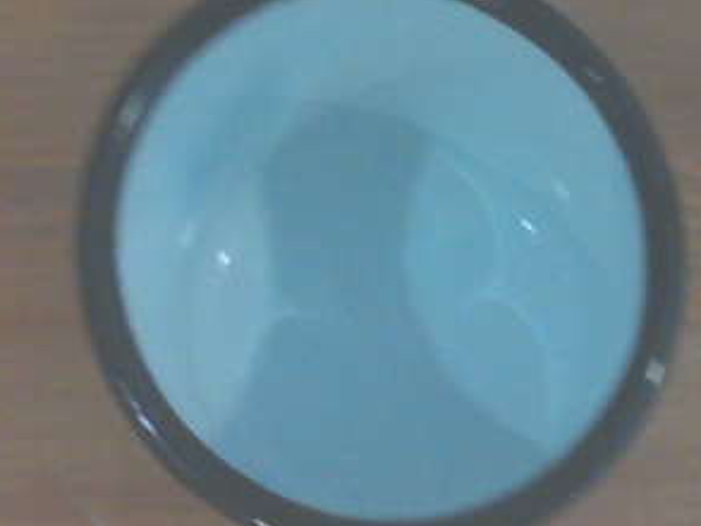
Range to point (87, 355)?
a) 20 centimetres b) 66 centimetres c) 29 centimetres d) 44 centimetres

c)

How far does point (680, 70) sit from point (596, 491)?
a) 14 centimetres b) 9 centimetres

b)

Work out how far point (13, 264) is from the camera's viewpoint.
a) 19 centimetres b) 30 centimetres

b)

Where along the depth axis is point (149, 524), counting from the camera?
a) 43 centimetres b) 29 centimetres

b)

At what distance from the camera does point (692, 80) appear?
a) 30 centimetres b) 65 centimetres

a)

